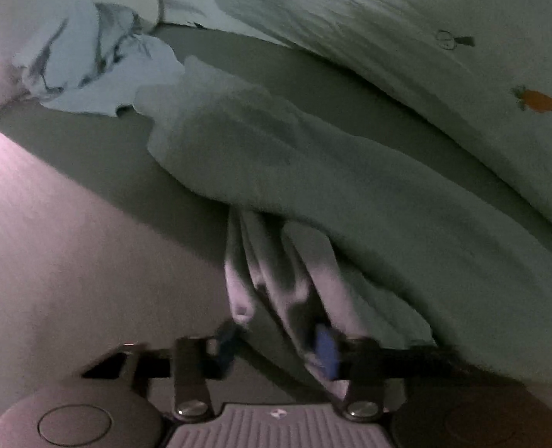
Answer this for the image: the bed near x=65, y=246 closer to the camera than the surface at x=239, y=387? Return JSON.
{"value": false}
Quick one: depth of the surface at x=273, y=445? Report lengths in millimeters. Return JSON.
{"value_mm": 46}
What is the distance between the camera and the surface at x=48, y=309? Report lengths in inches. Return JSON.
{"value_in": 5.6}
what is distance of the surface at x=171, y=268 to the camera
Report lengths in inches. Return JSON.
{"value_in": 7.1}
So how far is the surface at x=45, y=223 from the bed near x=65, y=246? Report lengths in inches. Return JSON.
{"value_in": 1.4}
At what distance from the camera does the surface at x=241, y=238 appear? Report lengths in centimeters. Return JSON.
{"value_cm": 18.8}
